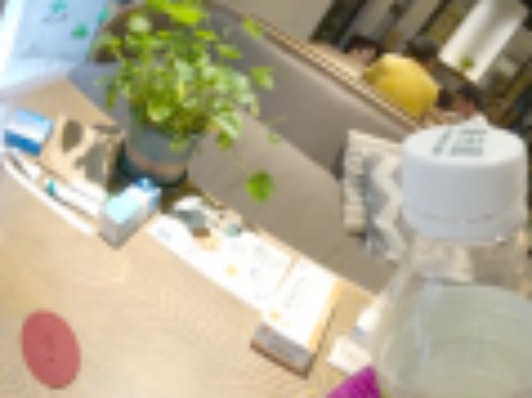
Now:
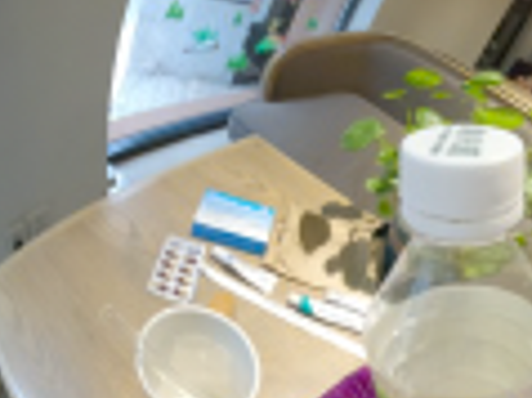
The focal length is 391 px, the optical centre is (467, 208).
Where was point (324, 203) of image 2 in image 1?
[94, 122]
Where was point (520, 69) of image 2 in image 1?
[356, 43]
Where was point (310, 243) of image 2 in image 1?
[67, 145]
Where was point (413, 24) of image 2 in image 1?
out of view
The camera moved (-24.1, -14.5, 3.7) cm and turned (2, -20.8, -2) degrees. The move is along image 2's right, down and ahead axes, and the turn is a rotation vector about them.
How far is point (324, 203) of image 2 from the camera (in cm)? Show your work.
Match in image 1: (94, 122)
Lens distortion: too large to triangulate
Depth by eye ≈ 60.0 cm
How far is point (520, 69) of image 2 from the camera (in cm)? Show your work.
Match in image 1: (356, 43)
Lens distortion: too large to triangulate
Depth by eye ≈ 382.1 cm
